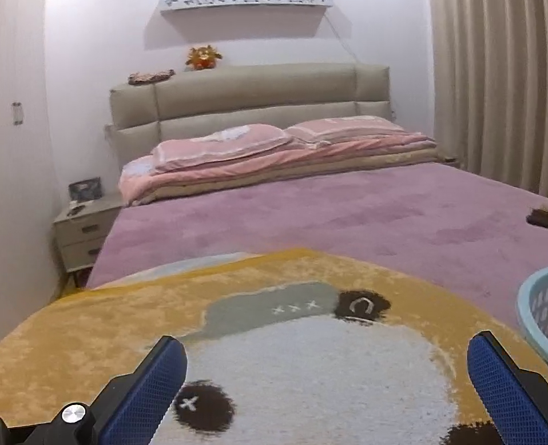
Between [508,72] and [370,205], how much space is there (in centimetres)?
148.4

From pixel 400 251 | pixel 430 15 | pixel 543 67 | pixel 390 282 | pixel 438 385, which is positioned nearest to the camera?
pixel 438 385

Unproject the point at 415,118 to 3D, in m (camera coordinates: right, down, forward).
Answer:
(1.125, -0.863, 2.613)

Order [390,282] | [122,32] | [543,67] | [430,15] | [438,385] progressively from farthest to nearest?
1. [430,15]
2. [122,32]
3. [543,67]
4. [390,282]
5. [438,385]

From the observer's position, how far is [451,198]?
1216 millimetres

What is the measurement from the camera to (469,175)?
60.67 inches

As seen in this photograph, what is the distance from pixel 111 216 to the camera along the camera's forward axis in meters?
1.937

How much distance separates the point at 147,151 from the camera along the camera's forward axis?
199.1 centimetres

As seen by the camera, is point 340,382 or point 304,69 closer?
point 340,382

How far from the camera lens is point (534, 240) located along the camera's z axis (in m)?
0.808

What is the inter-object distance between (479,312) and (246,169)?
1.420m

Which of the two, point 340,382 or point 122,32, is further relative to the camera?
point 122,32

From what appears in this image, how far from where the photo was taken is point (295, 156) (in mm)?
1688

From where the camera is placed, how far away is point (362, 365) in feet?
0.827

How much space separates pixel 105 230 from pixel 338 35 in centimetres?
205.8

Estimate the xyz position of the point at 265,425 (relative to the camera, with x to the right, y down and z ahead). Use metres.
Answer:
(-0.010, 0.137, 0.211)

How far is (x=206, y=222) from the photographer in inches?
47.73

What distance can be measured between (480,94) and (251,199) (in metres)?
1.768

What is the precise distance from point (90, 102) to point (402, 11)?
241.8cm

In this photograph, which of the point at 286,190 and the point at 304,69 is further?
the point at 304,69

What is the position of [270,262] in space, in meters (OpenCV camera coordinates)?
(-0.005, 0.047, 0.419)

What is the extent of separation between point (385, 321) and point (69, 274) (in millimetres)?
2285

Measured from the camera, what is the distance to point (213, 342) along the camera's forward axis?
30.0 cm
